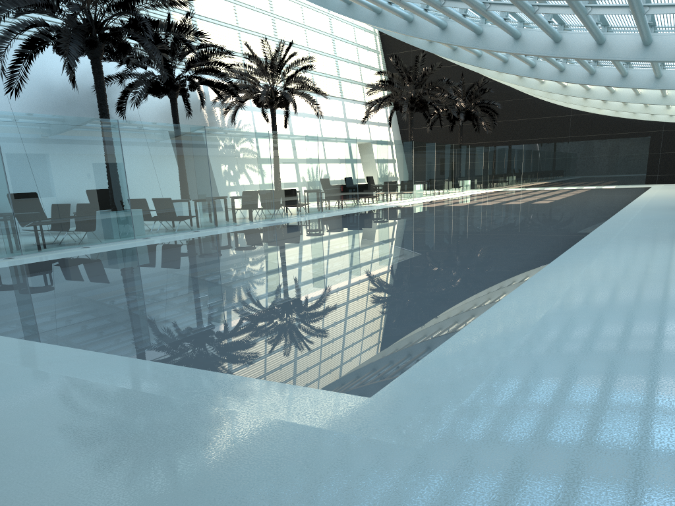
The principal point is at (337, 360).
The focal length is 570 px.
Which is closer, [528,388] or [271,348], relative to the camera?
[528,388]

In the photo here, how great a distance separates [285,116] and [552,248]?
2010 centimetres

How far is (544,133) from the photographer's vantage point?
36491mm

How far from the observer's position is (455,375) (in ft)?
12.2

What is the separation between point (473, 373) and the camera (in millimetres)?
3749

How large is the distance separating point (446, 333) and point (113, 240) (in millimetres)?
10638

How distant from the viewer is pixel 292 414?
3.22m

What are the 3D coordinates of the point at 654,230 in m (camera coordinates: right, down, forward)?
(6.09, -2.49, 11.04)

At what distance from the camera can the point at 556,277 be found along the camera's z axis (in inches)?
272

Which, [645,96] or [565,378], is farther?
[645,96]

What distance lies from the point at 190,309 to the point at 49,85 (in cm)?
1687

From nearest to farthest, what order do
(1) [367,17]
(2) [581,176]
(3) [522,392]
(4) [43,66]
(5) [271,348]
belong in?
(3) [522,392] < (5) [271,348] < (1) [367,17] < (4) [43,66] < (2) [581,176]

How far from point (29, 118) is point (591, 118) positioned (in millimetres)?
33581

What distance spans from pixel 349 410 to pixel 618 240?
27.3 ft

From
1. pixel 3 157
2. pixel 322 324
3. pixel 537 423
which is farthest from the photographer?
pixel 3 157

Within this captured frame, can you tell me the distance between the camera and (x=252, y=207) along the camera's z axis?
56.7ft

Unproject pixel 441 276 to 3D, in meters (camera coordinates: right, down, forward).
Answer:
(1.34, -1.08, 7.40)

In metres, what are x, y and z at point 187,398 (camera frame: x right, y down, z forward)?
(-0.92, 0.24, 3.52)

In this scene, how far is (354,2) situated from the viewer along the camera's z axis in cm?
1426

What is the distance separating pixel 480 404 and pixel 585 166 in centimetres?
3660

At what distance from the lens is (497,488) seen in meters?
2.34

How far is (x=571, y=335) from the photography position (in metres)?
4.43
